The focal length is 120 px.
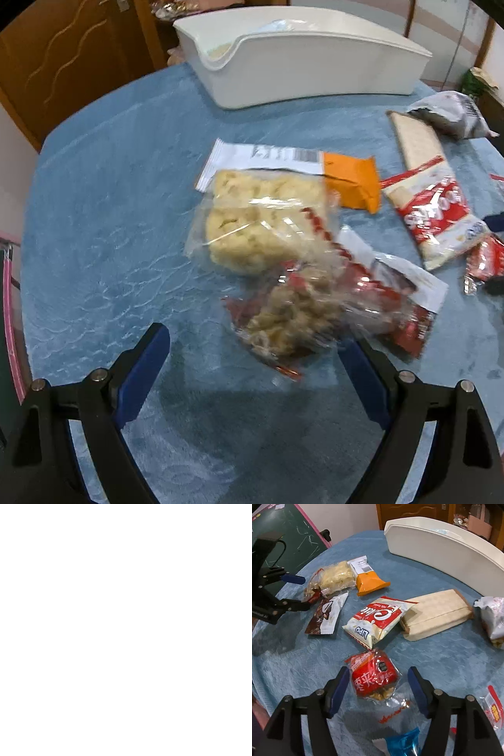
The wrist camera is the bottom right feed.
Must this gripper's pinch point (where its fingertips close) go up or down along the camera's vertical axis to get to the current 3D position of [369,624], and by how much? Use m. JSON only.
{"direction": "up", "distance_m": 0.050}

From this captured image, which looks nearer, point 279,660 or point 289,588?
point 279,660

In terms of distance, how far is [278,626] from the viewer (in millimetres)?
187

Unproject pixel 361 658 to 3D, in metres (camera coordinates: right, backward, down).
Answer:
(-0.016, -0.112, 0.027)

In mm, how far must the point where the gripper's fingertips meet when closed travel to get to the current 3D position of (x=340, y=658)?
51

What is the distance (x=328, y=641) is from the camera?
15.3 cm

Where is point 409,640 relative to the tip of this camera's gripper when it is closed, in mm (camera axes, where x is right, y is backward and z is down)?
(36, -14, -31)

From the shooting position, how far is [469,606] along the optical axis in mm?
140

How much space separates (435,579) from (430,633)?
11.9 cm

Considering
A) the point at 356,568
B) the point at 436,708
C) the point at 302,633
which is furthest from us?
the point at 356,568

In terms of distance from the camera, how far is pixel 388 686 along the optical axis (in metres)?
0.101

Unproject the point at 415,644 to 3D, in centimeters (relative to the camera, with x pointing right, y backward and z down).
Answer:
(4.5, -13.7, 1.7)

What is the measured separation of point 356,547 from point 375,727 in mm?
411

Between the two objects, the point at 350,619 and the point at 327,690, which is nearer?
the point at 327,690

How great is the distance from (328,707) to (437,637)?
5.45 inches

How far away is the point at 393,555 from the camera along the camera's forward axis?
0.244 metres

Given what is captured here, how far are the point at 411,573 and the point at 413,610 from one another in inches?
4.02

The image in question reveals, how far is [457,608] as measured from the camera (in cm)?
13.9

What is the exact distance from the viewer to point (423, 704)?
0.190 feet

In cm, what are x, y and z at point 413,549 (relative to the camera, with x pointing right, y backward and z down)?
(7.4, -19.9, -17.1)

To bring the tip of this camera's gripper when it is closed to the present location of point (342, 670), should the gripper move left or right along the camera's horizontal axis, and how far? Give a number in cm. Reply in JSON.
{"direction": "left", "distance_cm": 3.4}

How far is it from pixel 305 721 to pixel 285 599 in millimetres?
177

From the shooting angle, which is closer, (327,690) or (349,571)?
(327,690)

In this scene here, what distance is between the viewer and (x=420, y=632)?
132 mm

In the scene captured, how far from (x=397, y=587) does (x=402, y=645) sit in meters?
0.101

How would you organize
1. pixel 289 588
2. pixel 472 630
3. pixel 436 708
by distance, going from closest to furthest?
1. pixel 436 708
2. pixel 472 630
3. pixel 289 588

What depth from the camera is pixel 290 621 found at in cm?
18.5
